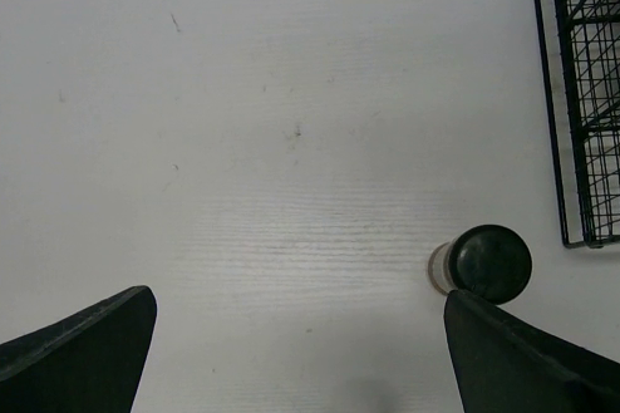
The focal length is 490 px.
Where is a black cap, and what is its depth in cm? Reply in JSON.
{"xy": [491, 259], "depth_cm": 24.3}
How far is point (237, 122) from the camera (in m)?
0.369
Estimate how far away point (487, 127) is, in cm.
35.2
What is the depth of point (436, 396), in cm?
33.8
